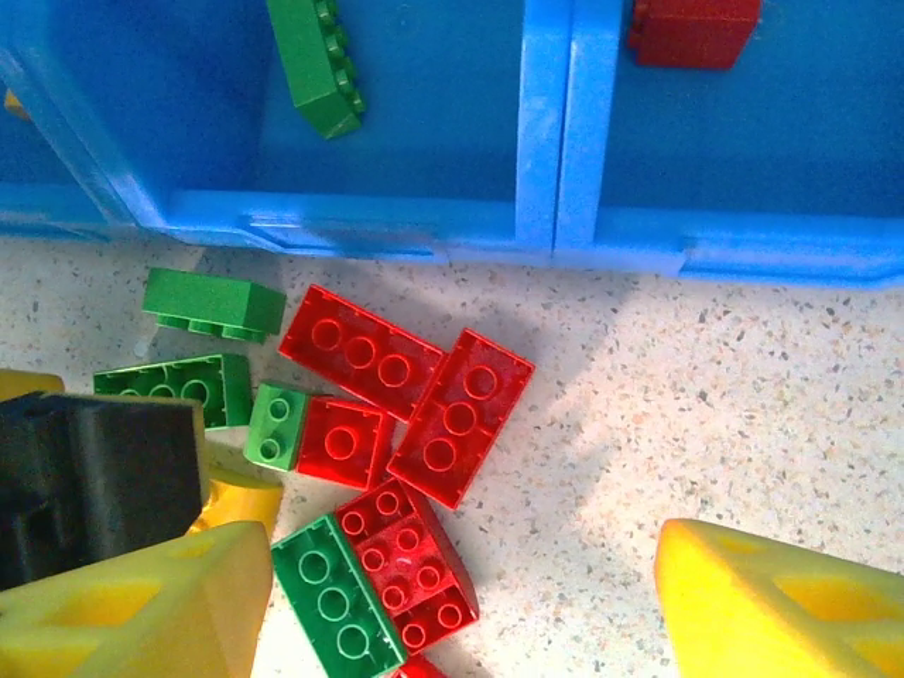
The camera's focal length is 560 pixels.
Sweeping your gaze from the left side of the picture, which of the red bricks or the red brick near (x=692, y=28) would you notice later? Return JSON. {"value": "the red brick"}
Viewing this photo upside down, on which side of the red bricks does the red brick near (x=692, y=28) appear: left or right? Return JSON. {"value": "left"}
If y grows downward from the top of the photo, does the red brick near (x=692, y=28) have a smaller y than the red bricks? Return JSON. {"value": "yes"}
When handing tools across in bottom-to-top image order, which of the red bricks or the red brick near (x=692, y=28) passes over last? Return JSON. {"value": "the red brick"}
